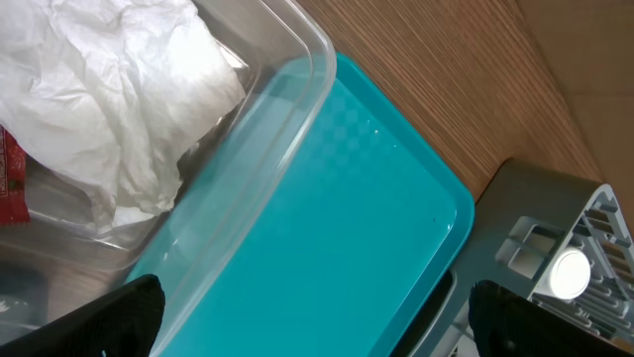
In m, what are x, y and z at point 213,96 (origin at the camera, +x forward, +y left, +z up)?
(0.219, 0.071, 0.056)

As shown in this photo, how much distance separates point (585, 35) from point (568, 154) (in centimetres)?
20.3

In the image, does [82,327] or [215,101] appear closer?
[82,327]

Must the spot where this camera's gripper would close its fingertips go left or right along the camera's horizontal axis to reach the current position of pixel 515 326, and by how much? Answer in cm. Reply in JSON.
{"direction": "right", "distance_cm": 4.7}

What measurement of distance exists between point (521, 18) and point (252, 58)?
12.70 inches

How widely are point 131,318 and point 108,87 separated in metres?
0.135

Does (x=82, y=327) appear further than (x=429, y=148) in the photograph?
No

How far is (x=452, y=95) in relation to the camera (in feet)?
1.127

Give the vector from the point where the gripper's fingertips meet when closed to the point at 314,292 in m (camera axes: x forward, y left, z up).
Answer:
(0.224, 0.003, -0.078)

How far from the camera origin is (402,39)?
0.298 meters

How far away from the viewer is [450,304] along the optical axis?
1.201ft

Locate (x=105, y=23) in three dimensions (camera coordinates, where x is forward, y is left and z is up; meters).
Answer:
(0.161, 0.107, 0.079)

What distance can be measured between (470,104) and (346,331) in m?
0.288

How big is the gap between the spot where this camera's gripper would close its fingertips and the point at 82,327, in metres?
0.056

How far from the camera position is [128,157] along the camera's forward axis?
0.182 m

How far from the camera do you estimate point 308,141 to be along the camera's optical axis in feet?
0.903

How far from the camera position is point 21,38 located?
14.6cm

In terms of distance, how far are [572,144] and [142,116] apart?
0.565 metres

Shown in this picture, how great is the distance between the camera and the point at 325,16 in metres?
0.259

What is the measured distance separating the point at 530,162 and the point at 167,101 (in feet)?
1.498

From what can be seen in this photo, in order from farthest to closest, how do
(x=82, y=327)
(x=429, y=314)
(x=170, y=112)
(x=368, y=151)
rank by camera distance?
(x=429, y=314) > (x=368, y=151) > (x=170, y=112) > (x=82, y=327)

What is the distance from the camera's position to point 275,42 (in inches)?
9.24

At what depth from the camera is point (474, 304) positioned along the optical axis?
95mm

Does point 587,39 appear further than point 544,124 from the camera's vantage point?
No

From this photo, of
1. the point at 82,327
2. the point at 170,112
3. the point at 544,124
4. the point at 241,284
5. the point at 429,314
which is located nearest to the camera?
the point at 82,327

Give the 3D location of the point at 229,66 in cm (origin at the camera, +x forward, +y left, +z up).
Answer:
(21.8, 6.0, 7.6)

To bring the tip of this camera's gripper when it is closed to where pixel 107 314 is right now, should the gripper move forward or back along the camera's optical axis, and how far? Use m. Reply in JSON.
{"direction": "back", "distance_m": 0.024}
